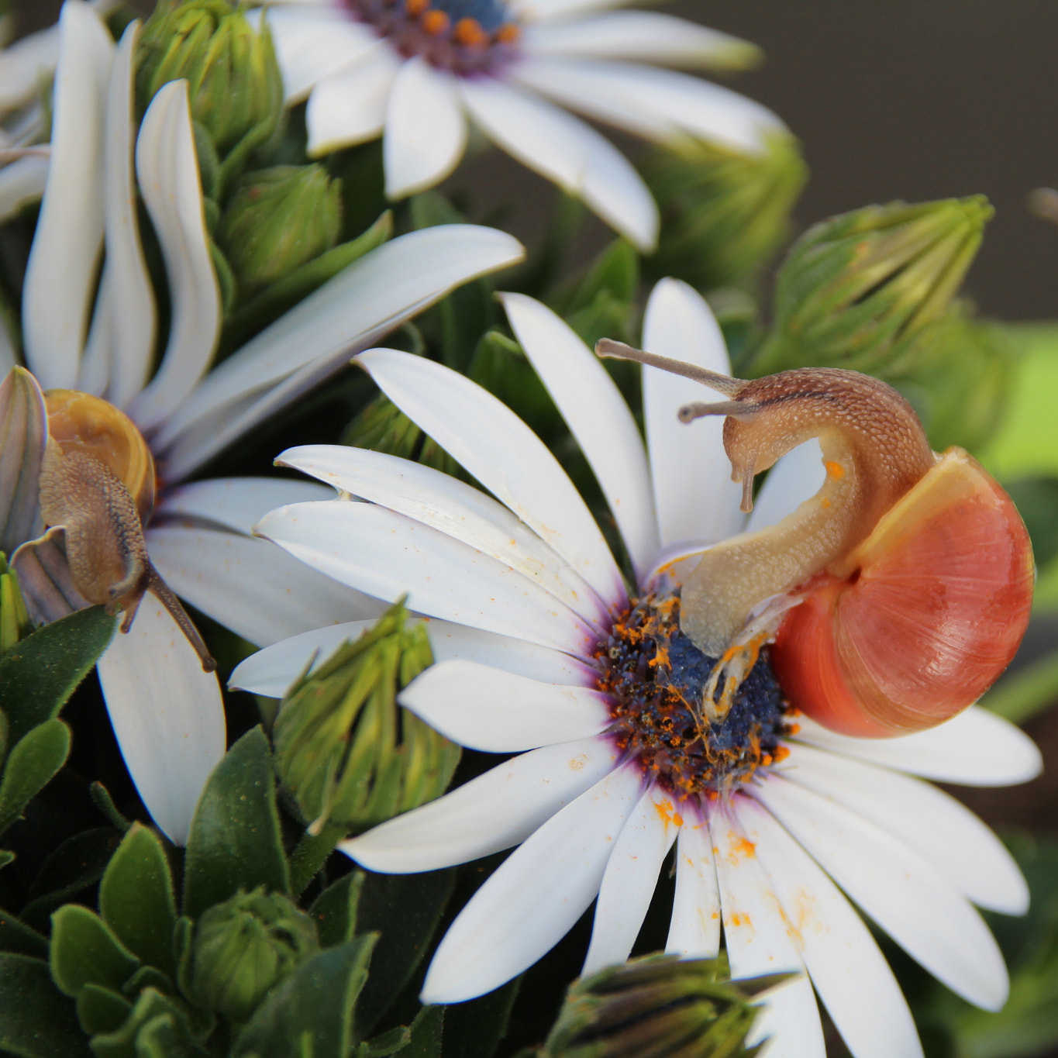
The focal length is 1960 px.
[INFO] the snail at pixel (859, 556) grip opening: 2.2 cm
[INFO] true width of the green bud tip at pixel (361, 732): 1.1 cm
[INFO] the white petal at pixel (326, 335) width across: 0.5 cm
